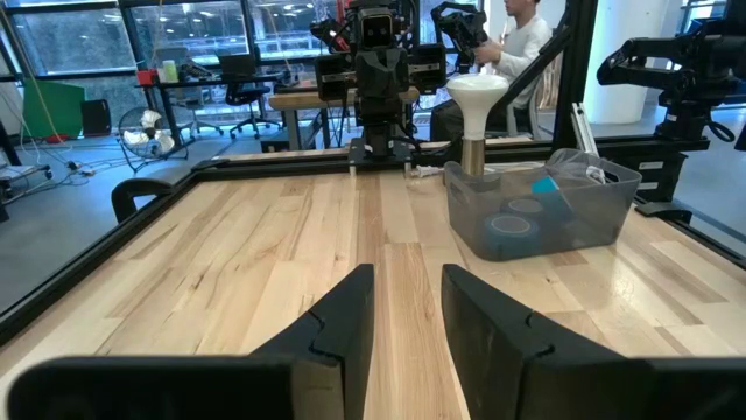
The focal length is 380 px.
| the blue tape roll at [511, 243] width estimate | 6.3 centimeters |
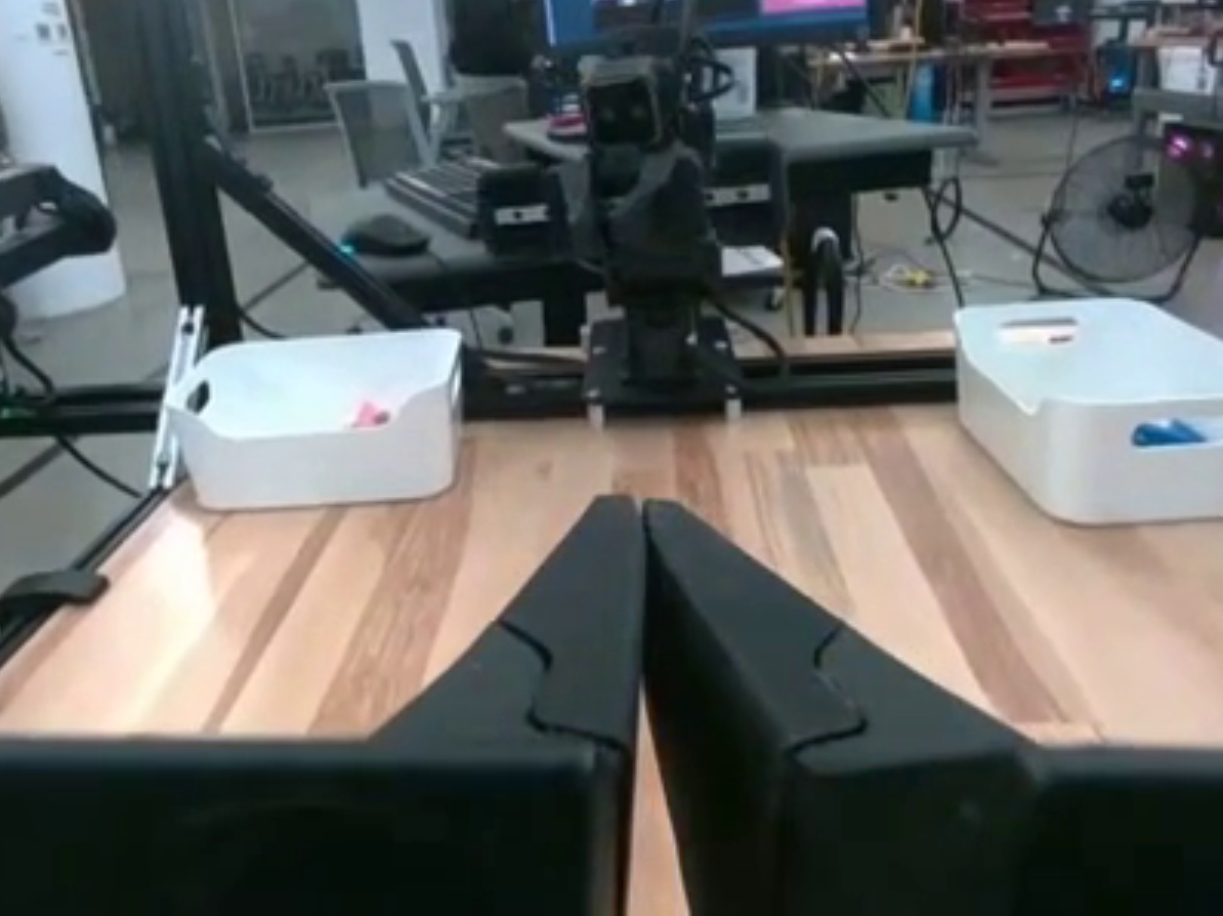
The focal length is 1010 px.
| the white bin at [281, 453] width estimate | 18.5 centimeters |
